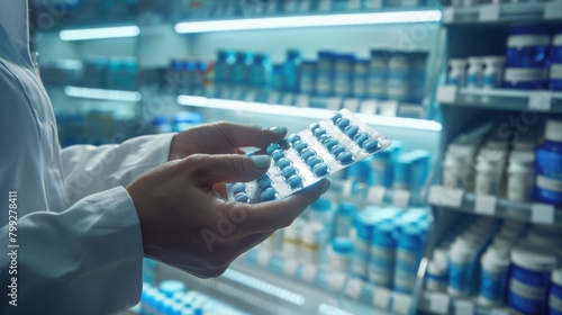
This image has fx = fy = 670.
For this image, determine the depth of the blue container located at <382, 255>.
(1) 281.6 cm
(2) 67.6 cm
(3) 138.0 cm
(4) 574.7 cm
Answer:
3
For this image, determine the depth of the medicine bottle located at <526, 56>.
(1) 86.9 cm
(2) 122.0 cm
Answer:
2
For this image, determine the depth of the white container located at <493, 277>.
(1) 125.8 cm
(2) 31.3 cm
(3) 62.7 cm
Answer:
1
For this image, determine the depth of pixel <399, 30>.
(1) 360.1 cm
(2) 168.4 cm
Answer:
2
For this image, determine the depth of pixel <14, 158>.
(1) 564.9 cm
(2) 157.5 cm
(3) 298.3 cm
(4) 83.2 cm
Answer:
4
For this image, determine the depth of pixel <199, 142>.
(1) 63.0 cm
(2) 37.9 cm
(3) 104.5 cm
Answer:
3
